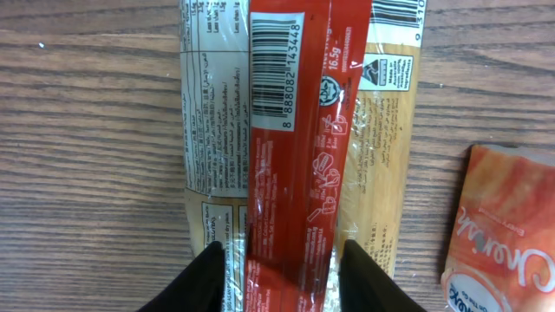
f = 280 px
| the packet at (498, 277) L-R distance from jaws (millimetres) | right 81 |
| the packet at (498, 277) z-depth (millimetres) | 101 |
